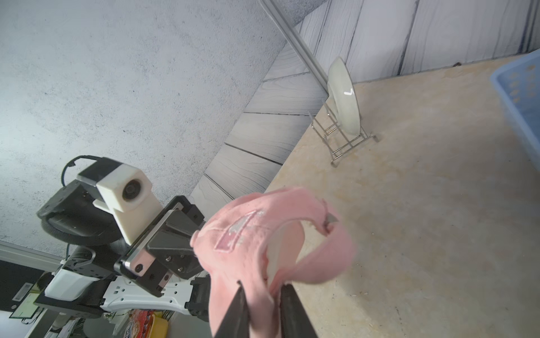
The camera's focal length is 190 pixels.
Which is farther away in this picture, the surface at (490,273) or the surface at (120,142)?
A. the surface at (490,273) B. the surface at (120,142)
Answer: B
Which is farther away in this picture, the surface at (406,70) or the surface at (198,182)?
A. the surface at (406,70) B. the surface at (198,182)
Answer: B
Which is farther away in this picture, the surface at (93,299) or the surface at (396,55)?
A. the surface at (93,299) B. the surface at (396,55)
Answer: B
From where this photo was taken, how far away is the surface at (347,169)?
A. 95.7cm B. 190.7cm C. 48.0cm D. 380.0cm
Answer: C
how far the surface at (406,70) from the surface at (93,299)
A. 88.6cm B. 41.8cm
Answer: A
